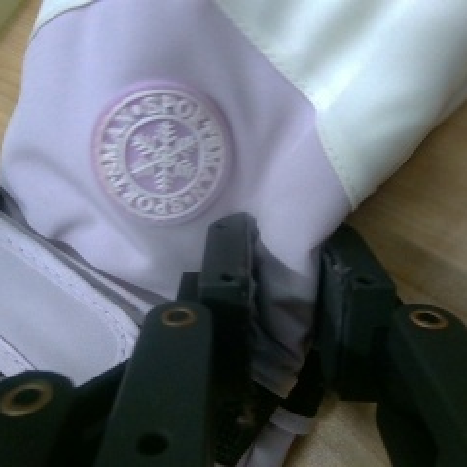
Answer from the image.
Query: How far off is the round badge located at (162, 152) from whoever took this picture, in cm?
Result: The depth is 9 centimetres.
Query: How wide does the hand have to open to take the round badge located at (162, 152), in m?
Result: It measures about 0.03 metres.
